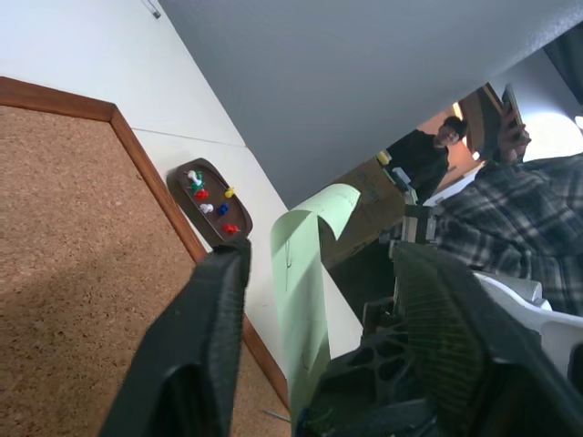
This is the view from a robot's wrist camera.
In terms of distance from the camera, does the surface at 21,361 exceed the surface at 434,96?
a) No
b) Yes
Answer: a)
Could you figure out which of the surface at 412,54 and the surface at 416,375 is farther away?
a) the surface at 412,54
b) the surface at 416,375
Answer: a)
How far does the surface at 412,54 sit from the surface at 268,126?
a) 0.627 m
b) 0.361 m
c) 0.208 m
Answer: b)
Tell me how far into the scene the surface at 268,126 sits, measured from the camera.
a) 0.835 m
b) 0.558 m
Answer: a)
